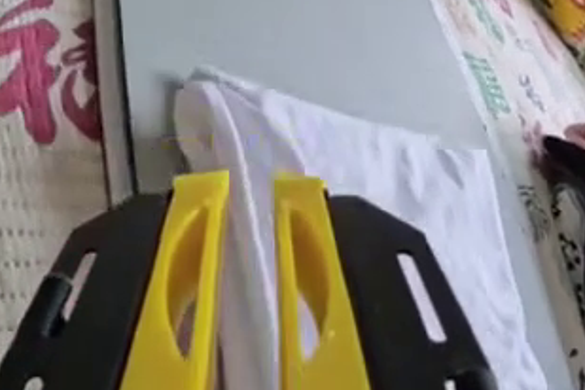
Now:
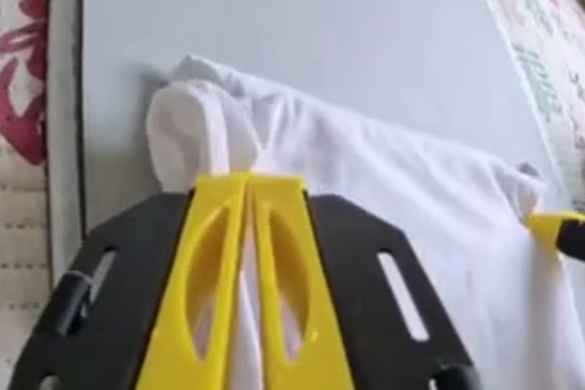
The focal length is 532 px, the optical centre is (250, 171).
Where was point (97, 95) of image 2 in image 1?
[138, 94]
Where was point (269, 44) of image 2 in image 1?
[253, 57]
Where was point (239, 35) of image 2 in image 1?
[231, 51]
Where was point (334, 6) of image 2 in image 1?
[302, 27]
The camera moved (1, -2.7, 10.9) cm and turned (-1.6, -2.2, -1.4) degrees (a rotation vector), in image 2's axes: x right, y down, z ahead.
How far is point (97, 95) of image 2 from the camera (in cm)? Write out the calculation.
Same point in image 1: (138, 94)
Lens distortion: small
With the camera's turn undone = (138, 94) rotated by (1.6, 2.2, 1.4) degrees = (161, 77)
Disparity in x = 161 − 97 = 64 px
Pixels from centre = 161 − 250 = -89 px
Depth = (focal length × move right − pixels from centre × move ahead) / disparity = (532 × 1 − (-89) × 10.9) / 64 = (532 − (-970.1)) / 64 = 1502.1 / 64 = 23.5 cm
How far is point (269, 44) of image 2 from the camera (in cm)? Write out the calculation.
Same point in image 1: (253, 57)
Lens distortion: small
With the camera's turn undone = (253, 57) rotated by (1.6, 2.2, 1.4) degrees = (277, 42)
Disparity in x = 277 − 269 = 8 px, too small to triangulate
Depth ≈ 33.4 cm
